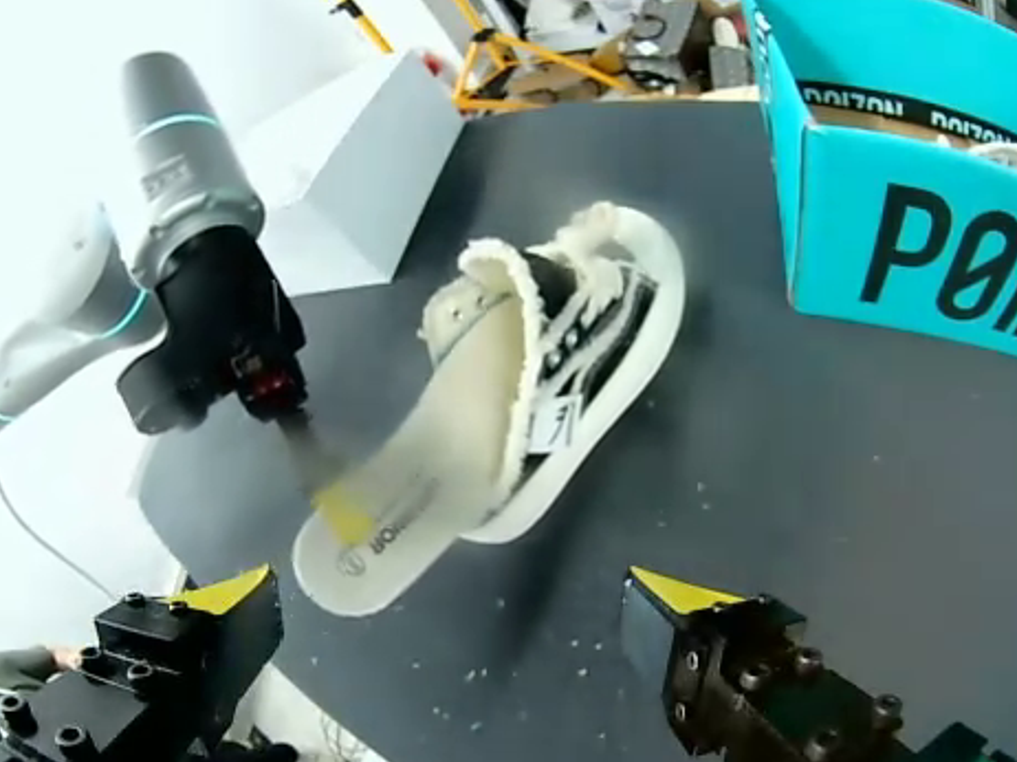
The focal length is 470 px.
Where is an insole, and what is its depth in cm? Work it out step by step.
Pixel: (423, 487)
Endpoints: (396, 434), (488, 512)
Apparent size = sqrt((488 - 396)^2 + (512 - 434)^2) = 121 px
Physical size ≈ 6.8 cm
Distance from the camera = focal length * physical size / apparent size = 470 * 6.8 / 121 = 26.4 cm
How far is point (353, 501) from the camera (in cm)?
23.7
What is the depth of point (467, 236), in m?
0.448
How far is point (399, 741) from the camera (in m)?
0.277
